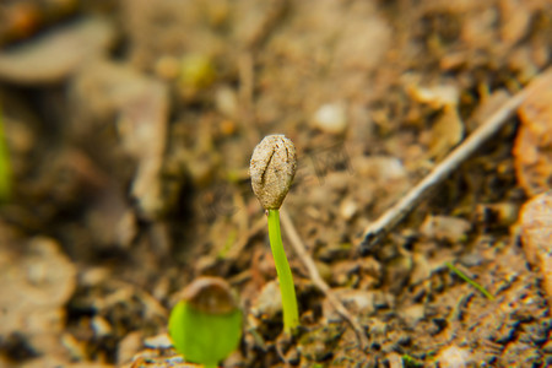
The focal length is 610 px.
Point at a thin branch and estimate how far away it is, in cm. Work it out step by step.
Pixel: (318, 277)
Edge pixels: (280, 209), (366, 347)
Size in pixels = √((366 − 280)² + (347 − 209)²) = 163 px
Real size ≈ 2.4 cm
Distance = focal length × real size / size in pixels = 610 × 2.4 / 163 = 9.0 cm
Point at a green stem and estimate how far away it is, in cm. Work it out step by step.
Pixel: (283, 274)
Edge pixels: (271, 210), (292, 331)
Size in pixels = √((292 − 271)² + (331 − 210)²) = 123 px
Real size ≈ 1.6 cm
Distance = focal length × real size / size in pixels = 610 × 1.6 / 123 = 7.9 cm
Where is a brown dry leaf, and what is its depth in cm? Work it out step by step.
Pixel: (131, 122)
Edge pixels: (104, 60), (163, 211)
Size in pixels = √((163 − 104)² + (211 − 60)²) = 162 px
Real size ≈ 3.0 cm
Distance = focal length × real size / size in pixels = 610 × 3.0 / 162 = 11.3 cm
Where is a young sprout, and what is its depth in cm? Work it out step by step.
Pixel: (271, 199)
Edge pixels: (269, 135), (288, 331)
Size in pixels = √((288 − 269)² + (331 − 135)²) = 197 px
Real size ≈ 2.4 cm
Distance = focal length × real size / size in pixels = 610 × 2.4 / 197 = 7.4 cm
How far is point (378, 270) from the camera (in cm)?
8.6
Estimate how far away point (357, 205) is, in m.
0.095
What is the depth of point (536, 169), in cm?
8.7
